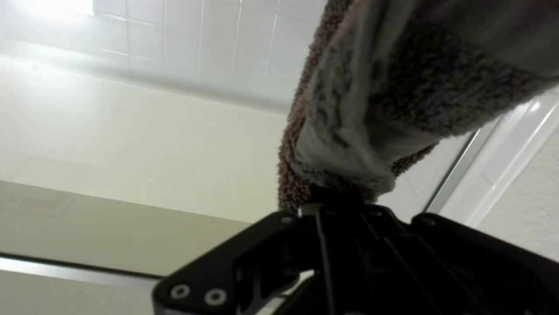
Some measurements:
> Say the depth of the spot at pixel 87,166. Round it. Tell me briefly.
Somewhere near 4 feet.
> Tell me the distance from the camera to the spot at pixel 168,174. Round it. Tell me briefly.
Close to 4 feet.
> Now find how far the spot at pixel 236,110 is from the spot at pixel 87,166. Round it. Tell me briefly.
My estimate is 2 feet.
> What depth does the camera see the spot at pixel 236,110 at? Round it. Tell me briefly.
4 feet, roughly.
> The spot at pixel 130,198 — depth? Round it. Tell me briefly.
Roughly 4 feet.
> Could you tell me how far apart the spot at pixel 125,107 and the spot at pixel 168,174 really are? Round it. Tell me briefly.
Around 1 foot.
